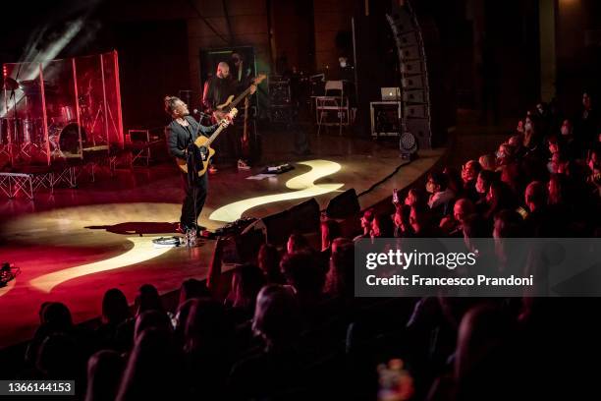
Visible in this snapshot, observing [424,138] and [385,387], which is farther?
[424,138]

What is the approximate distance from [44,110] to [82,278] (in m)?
5.55

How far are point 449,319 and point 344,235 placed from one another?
4.09m

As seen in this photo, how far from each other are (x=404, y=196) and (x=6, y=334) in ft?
19.7

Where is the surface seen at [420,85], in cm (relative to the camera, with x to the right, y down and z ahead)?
(209, -201, 1423)

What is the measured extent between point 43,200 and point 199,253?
4132 mm

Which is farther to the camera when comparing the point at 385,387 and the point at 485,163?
the point at 485,163

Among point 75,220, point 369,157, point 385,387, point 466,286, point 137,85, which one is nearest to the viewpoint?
point 385,387

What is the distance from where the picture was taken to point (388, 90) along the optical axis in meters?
15.5

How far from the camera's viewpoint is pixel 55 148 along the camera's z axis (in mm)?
14133

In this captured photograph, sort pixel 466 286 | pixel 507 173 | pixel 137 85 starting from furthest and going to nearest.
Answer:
pixel 137 85 → pixel 507 173 → pixel 466 286

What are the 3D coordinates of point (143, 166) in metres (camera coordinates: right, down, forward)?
(-2.74, -0.59, 14.30)

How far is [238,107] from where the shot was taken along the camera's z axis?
14922 mm

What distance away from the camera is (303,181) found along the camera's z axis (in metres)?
11.9

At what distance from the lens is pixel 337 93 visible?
17109 mm

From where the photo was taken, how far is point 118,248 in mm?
8711

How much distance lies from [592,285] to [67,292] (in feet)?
15.0

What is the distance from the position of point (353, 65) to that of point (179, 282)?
36.2 feet

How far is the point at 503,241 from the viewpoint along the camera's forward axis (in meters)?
5.02

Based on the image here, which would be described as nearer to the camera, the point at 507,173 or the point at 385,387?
the point at 385,387

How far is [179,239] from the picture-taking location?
8.74 m

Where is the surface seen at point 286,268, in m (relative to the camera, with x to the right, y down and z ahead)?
(-0.08, 0.37, 4.49)

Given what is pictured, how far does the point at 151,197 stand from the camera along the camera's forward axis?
11.4 meters
